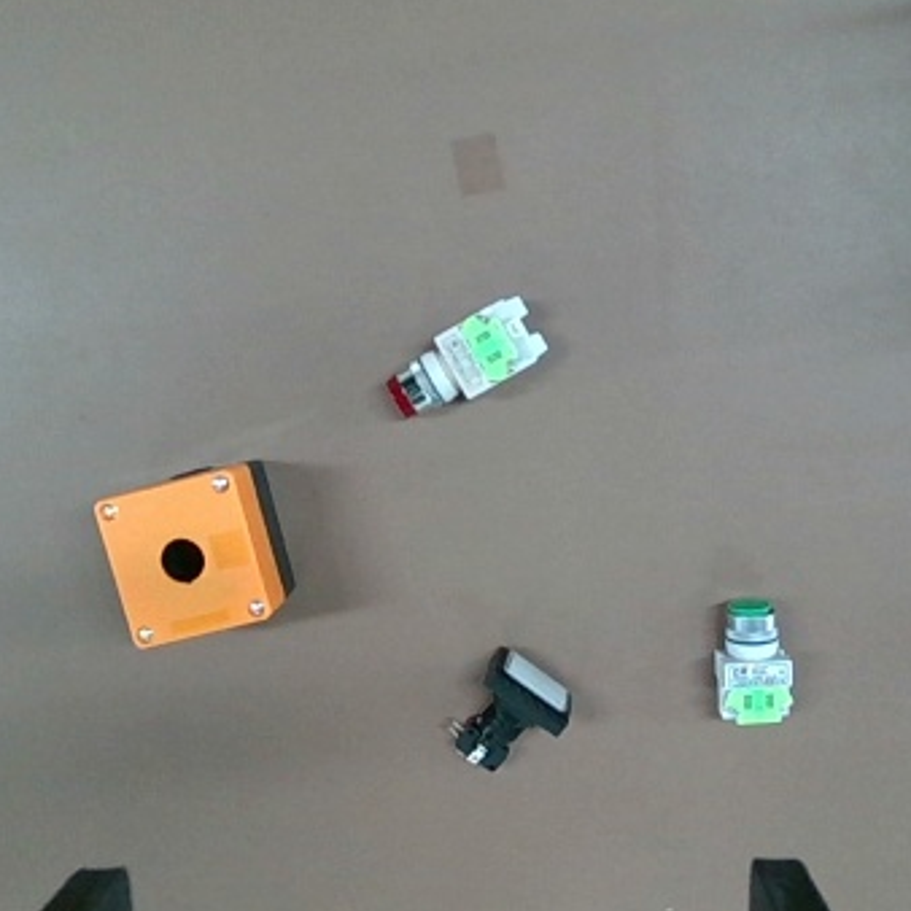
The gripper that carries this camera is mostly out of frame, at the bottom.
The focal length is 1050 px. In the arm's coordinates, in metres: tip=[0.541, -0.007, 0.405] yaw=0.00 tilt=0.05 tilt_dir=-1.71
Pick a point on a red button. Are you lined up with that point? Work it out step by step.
Red button: at (470, 365)
Where the gripper would land: (502, 499)
Gap right in the picture ~ -0.015 m
Gap up in the picture ~ 0.073 m
Picture right, in the arm's axes = (cos(yaw), sin(yaw)) = (cos(0.00), sin(0.00)) = (1.000, 0.000)
Picture up, in the arm's axes = (-sin(yaw), cos(yaw)) = (0.000, 1.000)
Move = gap right * picture right + gap up * picture up = -0.015 * (1.000, 0.000) + 0.073 * (0.000, 1.000) = (-0.015, 0.073) m
New position = tip + move = (0.541, -0.007) + (-0.015, 0.073) = (0.526, 0.066) m
Length of the move = sqrt((-0.015)**2 + 0.073**2) = 0.075 m
Lined up (within 0.02 m)? 0.075 >= 0.02, so no
